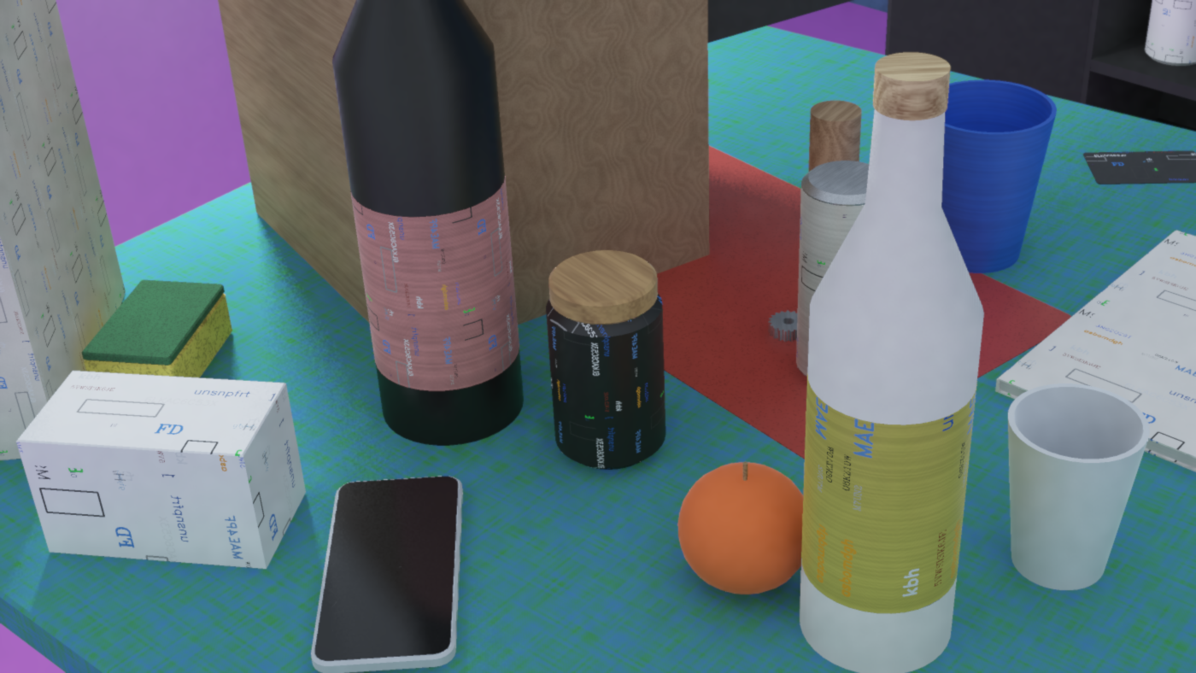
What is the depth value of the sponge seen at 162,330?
Roughly 99.2cm.
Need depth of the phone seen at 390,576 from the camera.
Somewhere near 82.7cm.
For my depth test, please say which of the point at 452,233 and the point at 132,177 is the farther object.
the point at 132,177
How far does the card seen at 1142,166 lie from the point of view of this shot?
Close to 120.4cm.
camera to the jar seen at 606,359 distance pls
Somewhere near 86.3cm.
